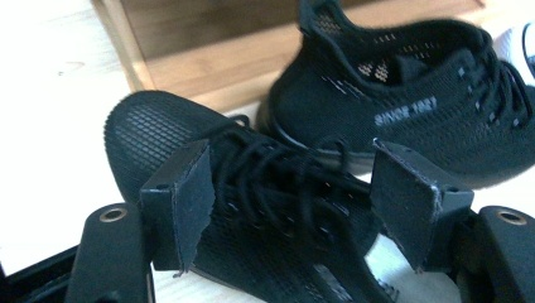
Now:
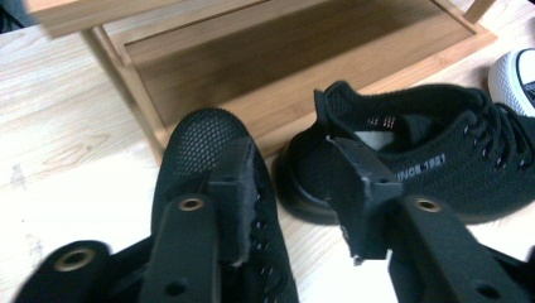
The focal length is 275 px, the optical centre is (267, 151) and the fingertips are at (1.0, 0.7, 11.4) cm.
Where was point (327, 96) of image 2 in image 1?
[312, 9]
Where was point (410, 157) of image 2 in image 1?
[398, 94]
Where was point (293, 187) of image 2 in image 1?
[277, 132]
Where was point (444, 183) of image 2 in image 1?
[432, 132]
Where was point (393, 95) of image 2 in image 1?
[388, 30]
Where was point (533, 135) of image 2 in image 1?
[531, 98]
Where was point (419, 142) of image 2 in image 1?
[410, 78]
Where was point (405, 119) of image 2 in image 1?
[398, 59]
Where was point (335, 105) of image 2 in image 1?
[322, 22]
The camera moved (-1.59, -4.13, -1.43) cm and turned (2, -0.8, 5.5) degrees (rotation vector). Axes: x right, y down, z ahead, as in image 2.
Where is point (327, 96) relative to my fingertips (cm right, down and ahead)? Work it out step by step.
Match in image 1: (312, 9)
Lens distortion: small
With the camera's turn undone = (312, 9) rotated by (-2, 0.8, -5.5) degrees = (302, 17)
Parallax in y = 17 - 96 = -79 px
Pixels from centre = 17 - 151 = -134 px
Depth = (focal length · move down - pixels from centre · move ahead) / parallax = (275 · (-4.13) - (-134) · (-1.43)) / (-79) = (-1135.75 - 191.62) / (-79) = -1327.37 / (-79) = 16.8 cm
Right of the camera = (x - centre x) · depth / focal length = (327 - 267) · 16.8 / 275 = 3.7 cm
Down from the camera = (y - centre y) · depth / focal length = (96 - 151) · 16.8 / 275 = -3.4 cm
Offset = (right, down, depth) - fingertips = (3.7, -3.4, 16.8) - (1.0, 0.7, 11.4) = (2.7, -4.1, 5.4) cm
Between the fingers? no
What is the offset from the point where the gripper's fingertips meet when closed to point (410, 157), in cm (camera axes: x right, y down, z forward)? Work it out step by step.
Match in image 1: (398, 94)
Lens distortion: small
With the camera's turn undone = (398, 94) rotated by (-2, 0.8, -5.5) degrees = (396, 91)
Parallax in y = 91 - 157 = -66 px
Pixels from centre = 91 - 151 = -60 px
Depth = (focal length · move down - pixels from centre · move ahead) / parallax = (275 · (-4.13) - (-60) · (-1.43)) / (-66) = (-1135.75 - 85.8) / (-66) = -1221.55 / (-66) = 18.5 cm
Right of the camera = (x - centre x) · depth / focal length = (410 - 267) · 18.5 / 275 = 9.6 cm
Down from the camera = (y - centre y) · depth / focal length = (157 - 151) · 18.5 / 275 = 0.4 cm
Offset = (right, down, depth) - fingertips = (9.6, 0.4, 18.5) - (1.0, 0.7, 11.4) = (8.6, -0.3, 7.1) cm
Between the fingers? no
